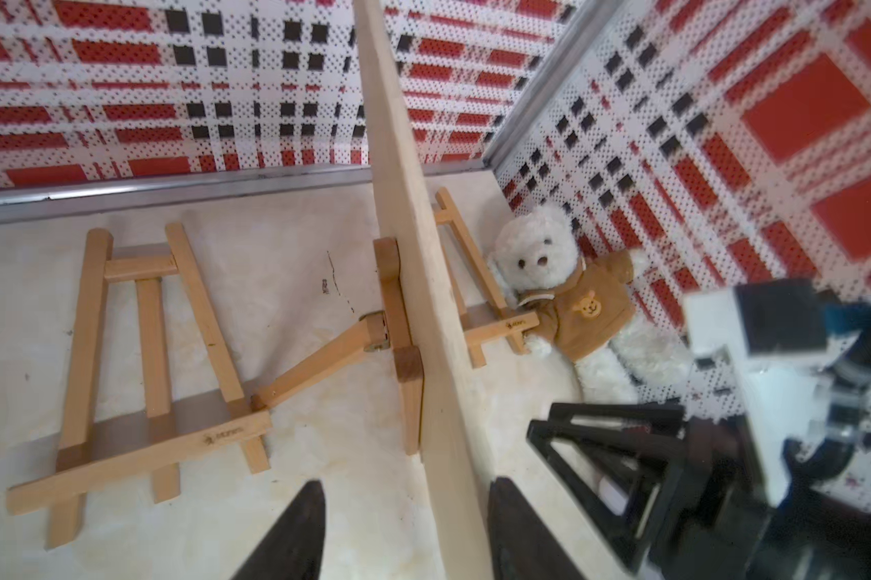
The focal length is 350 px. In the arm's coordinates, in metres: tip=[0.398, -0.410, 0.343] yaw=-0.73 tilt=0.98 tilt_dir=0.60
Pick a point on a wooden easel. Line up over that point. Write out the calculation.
Wooden easel: at (83, 474)
Spot straight below the gripper: (306, 493)
Gap right in the picture ≈ -0.183 m
Gap up in the picture ≈ 0.014 m
Picture right, in the arm's axes = (cos(yaw), sin(yaw)) = (cos(-0.73), sin(-0.73)) = (0.745, -0.667)
Picture up, in the arm's axes = (-sin(yaw), cos(yaw)) = (0.667, 0.745)
Move = gap right · picture right + gap up · picture up = -0.183 · (0.745, -0.667) + 0.014 · (0.667, 0.745) = (-0.127, 0.132) m
Goal = tip + move = (0.398, -0.410) + (-0.127, 0.132) = (0.271, -0.278) m
Distance to move = √((-0.127)² + 0.132²) = 0.183 m
Lined up before moving (within 0.02 m)? 0.183 ≥ 0.02, so no
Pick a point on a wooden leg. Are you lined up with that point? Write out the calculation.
Wooden leg: at (90, 308)
Spot straight below the gripper: (306, 493)
Gap right in the picture ≈ -0.231 m
Gap up in the picture ≈ 0.154 m
Picture right, in the arm's axes = (cos(yaw), sin(yaw)) = (cos(-0.73), sin(-0.73)) = (0.745, -0.667)
Picture up, in the arm's axes = (-sin(yaw), cos(yaw)) = (0.667, 0.745)
Move = gap right · picture right + gap up · picture up = -0.231 · (0.745, -0.667) + 0.154 · (0.667, 0.745) = (-0.069, 0.269) m
Goal = tip + move = (0.398, -0.410) + (-0.069, 0.269) = (0.329, -0.141) m
Distance to move = √((-0.069)² + 0.269²) = 0.278 m
Lined up (within 0.02 m)? 0.278 ≥ 0.02, so no
